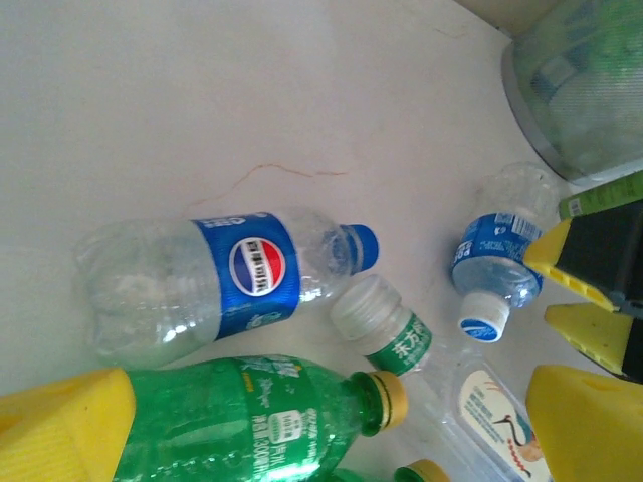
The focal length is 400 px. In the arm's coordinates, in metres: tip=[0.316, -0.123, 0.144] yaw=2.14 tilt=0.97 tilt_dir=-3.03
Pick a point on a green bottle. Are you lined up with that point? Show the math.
Green bottle: at (262, 423)
Spot straight below the gripper: (227, 392)
Gap right in the image: about 0.013 m
Gap up in the image: about -0.011 m
Image right, in the arm's axes = (cos(yaw), sin(yaw)) = (cos(2.14), sin(2.14)) = (-0.539, 0.842)
Image up, in the arm's axes = (-sin(yaw), cos(yaw)) = (-0.842, -0.539)
Move = gap right * image right + gap up * image up = 0.013 * (-0.539, 0.842) + (-0.011) * (-0.842, -0.539) = (0.002, 0.017) m
Target = tip + move = (0.316, -0.123) + (0.002, 0.017) = (0.318, -0.106) m
Length of the move = sqrt(0.002^2 + 0.017^2) = 0.017 m
Lined up (within 0.02 m)? 0.017 < 0.02, so yes
